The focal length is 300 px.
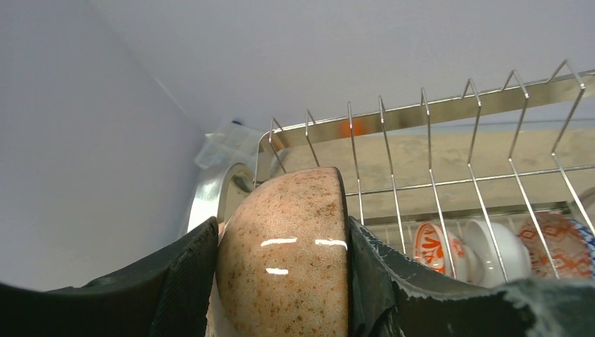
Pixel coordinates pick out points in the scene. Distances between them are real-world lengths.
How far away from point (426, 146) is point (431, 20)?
239 millimetres

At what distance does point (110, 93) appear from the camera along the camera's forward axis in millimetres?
589

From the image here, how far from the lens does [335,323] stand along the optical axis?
0.344 ft

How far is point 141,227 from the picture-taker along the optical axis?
2.104ft

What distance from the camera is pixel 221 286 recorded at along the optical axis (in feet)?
0.409

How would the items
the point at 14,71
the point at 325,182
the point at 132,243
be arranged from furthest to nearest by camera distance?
the point at 132,243 → the point at 14,71 → the point at 325,182

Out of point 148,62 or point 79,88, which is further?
point 148,62

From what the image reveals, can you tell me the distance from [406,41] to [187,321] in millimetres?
536

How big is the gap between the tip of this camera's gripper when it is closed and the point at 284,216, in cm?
2.1

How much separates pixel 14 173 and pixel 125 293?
1.771ft

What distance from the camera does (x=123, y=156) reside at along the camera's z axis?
0.609 metres

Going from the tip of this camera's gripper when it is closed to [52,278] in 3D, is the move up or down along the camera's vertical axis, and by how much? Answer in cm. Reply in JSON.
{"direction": "down", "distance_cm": 14.7}

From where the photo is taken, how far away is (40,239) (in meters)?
0.467

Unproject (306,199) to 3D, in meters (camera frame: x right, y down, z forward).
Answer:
(0.002, 0.012, 0.132)

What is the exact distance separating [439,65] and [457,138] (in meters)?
0.150

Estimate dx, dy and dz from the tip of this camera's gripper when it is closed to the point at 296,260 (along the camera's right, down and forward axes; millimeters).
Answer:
(6, 9, -32)

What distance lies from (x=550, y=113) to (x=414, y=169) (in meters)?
0.267

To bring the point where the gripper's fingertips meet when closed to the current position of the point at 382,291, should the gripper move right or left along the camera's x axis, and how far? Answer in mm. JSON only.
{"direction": "right", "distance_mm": 31}

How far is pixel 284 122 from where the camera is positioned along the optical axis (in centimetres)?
74.9

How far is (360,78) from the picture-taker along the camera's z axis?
59.2cm

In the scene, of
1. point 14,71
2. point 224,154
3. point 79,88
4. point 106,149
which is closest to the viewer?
point 14,71

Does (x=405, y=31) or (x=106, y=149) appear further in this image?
(x=106, y=149)

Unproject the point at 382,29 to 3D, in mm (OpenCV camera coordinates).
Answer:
(134, -235, 497)

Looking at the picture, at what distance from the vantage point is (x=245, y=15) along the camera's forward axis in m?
0.509

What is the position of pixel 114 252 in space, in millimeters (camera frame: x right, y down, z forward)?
(-365, 157, 582)

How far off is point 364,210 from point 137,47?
0.558 meters

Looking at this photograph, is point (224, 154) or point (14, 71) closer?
point (14, 71)
